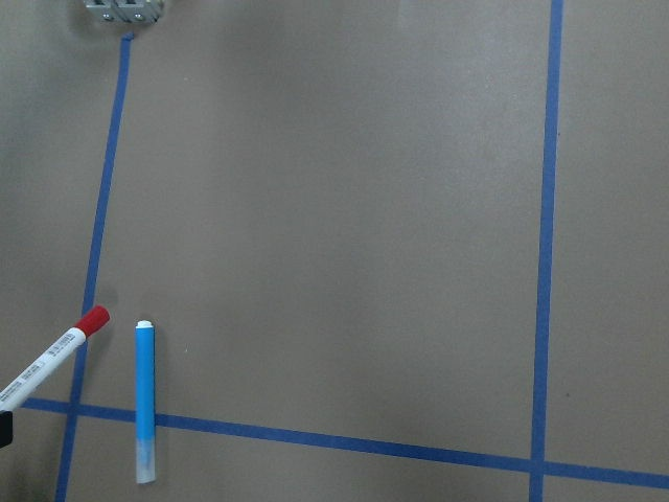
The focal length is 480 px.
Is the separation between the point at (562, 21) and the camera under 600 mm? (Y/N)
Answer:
Y.
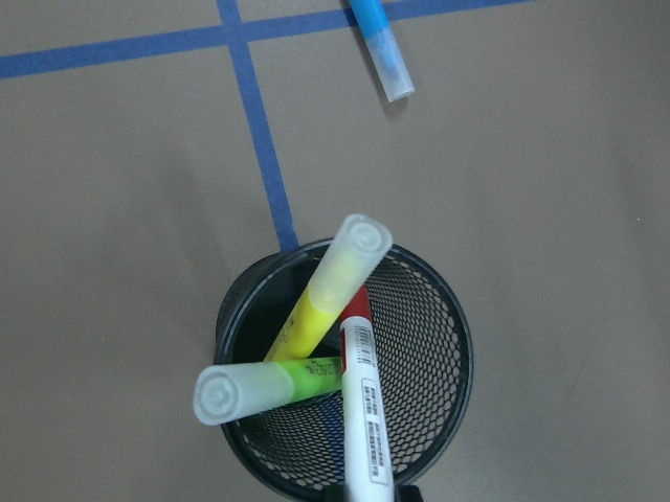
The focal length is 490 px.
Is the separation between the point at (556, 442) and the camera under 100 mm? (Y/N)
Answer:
N.
